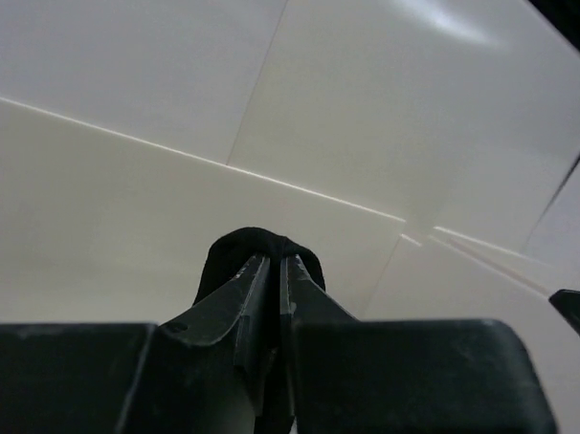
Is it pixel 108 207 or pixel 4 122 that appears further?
pixel 108 207

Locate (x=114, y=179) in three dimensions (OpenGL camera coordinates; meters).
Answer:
(-0.312, 0.067, -0.658)

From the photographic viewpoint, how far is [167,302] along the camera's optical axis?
0.798 metres

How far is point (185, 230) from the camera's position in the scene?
2.474 ft

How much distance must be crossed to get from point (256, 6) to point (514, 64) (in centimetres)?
72.8

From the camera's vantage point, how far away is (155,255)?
2.445ft

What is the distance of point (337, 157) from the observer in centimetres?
85.0

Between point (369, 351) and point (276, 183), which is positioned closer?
point (369, 351)

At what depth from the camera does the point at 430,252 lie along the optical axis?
37.12 inches

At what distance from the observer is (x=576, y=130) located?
1225mm

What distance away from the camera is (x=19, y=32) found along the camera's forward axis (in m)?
0.532

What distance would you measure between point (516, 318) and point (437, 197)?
15.66 inches

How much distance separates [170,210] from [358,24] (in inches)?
20.83

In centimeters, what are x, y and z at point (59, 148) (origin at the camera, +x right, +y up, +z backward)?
(-37.7, 11.2, -60.4)

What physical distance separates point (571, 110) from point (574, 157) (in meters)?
0.191

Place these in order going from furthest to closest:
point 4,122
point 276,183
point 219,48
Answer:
point 276,183 → point 219,48 → point 4,122

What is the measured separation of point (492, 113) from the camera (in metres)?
1.013

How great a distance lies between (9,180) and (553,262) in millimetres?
1782

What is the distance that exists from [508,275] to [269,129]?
0.583 meters

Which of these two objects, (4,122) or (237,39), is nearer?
(4,122)

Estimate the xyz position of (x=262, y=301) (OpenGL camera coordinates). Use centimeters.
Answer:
(-0.7, -2.3, -10.1)

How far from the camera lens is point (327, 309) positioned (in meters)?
0.085

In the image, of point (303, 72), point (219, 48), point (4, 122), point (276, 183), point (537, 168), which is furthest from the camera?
point (537, 168)
